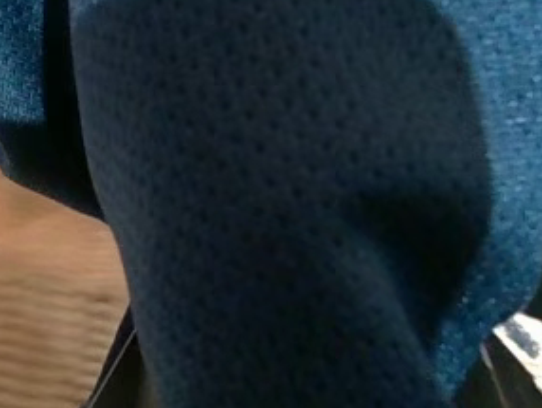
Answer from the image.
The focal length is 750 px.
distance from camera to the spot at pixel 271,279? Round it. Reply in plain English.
The spot at pixel 271,279 has a depth from the camera of 0.07 m.
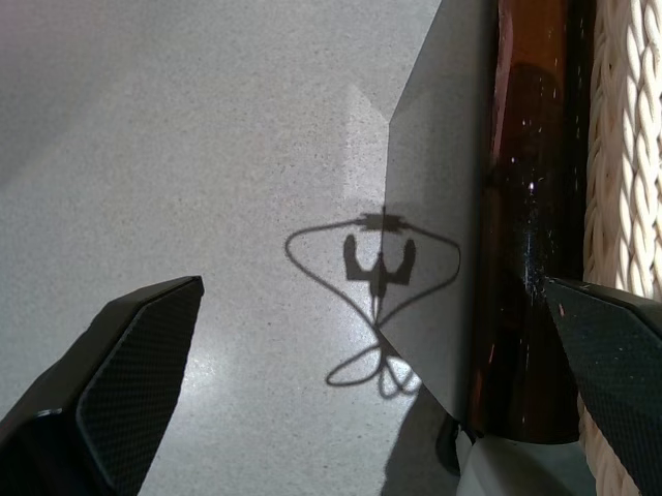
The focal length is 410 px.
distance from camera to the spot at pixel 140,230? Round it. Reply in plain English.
The spot at pixel 140,230 has a depth from the camera of 0.61 m.
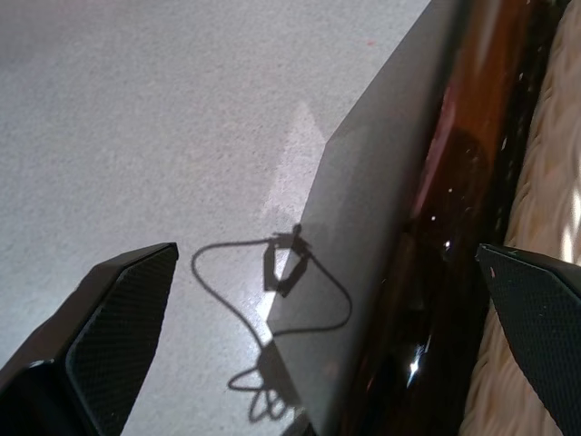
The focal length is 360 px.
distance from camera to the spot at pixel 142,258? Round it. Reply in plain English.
The spot at pixel 142,258 has a depth from the camera of 0.09 m.
